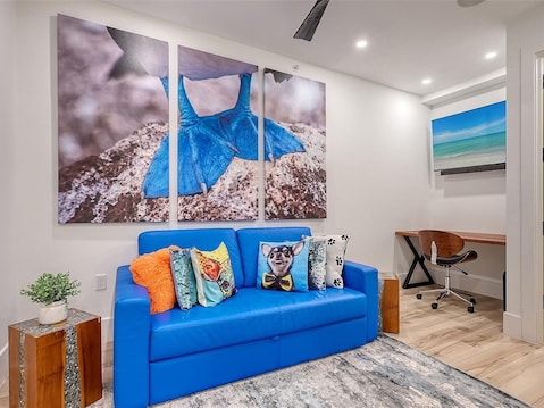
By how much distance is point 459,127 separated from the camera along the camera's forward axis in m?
3.79

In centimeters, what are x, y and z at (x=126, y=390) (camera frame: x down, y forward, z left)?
(95, 169, 73)

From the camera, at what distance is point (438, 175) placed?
4.18 meters

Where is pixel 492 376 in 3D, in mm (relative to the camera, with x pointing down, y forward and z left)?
(1079, 1868, -1378)

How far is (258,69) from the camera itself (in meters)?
3.10

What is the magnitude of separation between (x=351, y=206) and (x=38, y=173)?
113 inches

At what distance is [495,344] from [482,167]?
2.10 meters

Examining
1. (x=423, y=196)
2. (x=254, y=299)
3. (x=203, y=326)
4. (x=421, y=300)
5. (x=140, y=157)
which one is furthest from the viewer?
(x=423, y=196)

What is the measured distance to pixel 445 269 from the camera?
4.01 metres

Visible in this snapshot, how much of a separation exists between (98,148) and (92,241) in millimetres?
692

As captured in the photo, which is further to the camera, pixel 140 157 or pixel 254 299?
pixel 140 157

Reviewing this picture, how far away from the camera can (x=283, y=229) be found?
2.86 metres

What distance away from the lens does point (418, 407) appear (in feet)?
5.29

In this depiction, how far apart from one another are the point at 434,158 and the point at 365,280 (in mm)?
2601

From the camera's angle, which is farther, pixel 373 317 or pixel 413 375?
pixel 373 317

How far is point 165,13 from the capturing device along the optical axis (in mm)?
2600

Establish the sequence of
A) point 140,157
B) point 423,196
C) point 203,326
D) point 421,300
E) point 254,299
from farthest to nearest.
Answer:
point 423,196 > point 421,300 > point 140,157 > point 254,299 > point 203,326

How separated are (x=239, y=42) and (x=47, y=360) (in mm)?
2765

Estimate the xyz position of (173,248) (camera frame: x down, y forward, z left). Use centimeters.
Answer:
(30, 222, 66)

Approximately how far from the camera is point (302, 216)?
326cm

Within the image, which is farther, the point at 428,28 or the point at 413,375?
the point at 428,28

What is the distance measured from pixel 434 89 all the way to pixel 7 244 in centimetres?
458

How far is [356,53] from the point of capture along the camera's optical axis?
3.15 m
